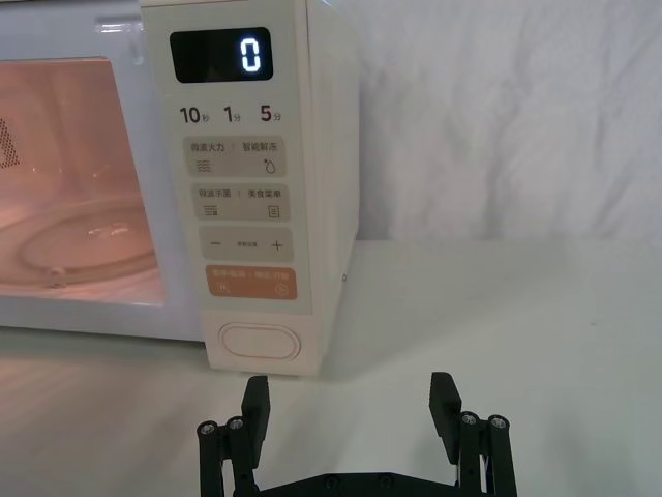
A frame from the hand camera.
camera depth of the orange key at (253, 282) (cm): 25.7
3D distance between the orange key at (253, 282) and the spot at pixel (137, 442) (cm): 12.5
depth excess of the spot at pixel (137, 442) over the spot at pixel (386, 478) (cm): 13.1
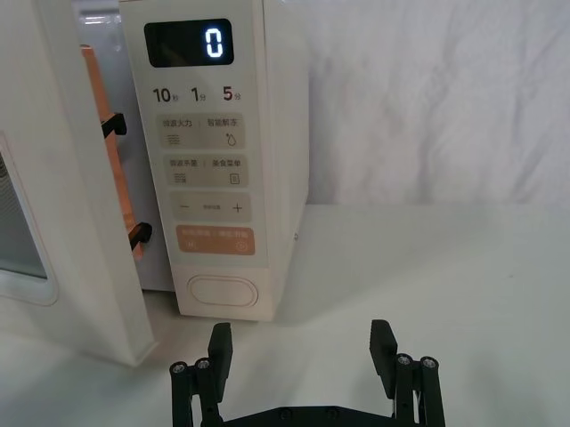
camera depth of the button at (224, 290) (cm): 27.5
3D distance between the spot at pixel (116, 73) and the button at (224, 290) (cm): 17.1
